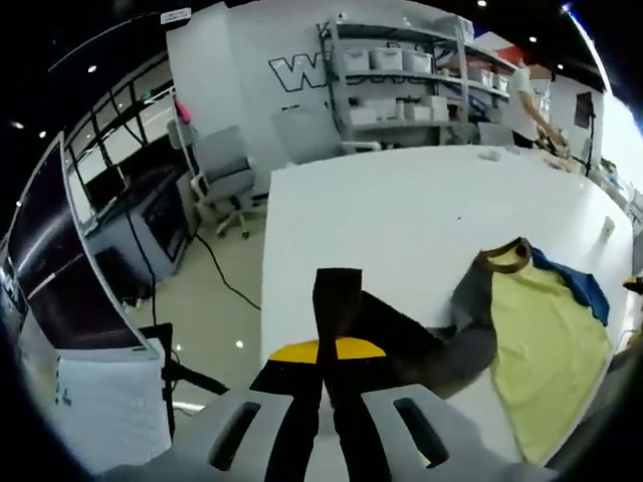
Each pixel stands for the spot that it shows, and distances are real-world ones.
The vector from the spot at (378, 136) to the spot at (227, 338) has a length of 8.5 ft.
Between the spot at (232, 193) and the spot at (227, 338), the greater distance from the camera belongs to the spot at (232, 193).
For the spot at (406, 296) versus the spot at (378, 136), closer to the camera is the spot at (406, 296).
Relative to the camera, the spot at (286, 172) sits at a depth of 2.8 ft.
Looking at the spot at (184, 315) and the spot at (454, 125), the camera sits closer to the spot at (184, 315).
